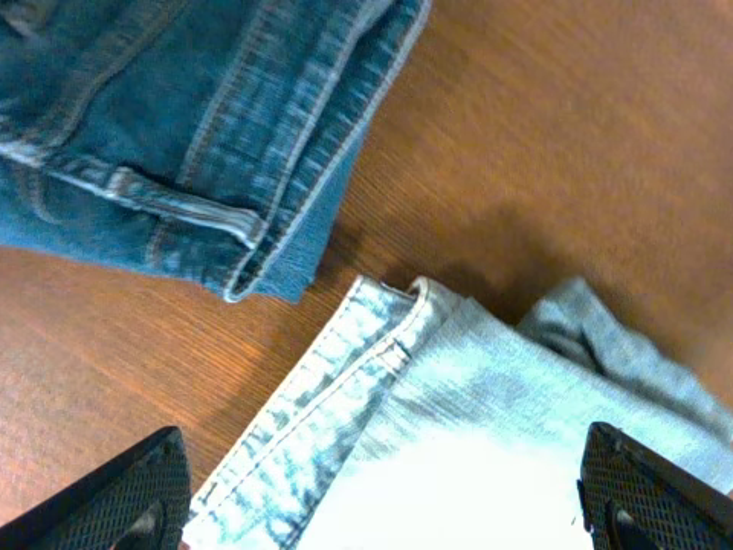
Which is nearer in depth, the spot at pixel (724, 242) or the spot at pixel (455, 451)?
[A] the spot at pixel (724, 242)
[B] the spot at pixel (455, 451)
B
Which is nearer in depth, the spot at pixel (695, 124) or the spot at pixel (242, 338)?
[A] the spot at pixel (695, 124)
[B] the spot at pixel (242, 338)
B
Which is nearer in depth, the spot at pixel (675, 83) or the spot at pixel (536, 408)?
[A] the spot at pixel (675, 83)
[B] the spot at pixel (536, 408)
B
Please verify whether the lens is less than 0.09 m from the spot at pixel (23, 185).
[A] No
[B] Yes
A
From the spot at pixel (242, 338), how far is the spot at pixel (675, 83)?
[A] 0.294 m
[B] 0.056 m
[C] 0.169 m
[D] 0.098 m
A
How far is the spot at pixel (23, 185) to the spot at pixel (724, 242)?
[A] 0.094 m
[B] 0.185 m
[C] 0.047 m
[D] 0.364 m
D
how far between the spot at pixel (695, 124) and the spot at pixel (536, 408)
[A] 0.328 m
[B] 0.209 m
B
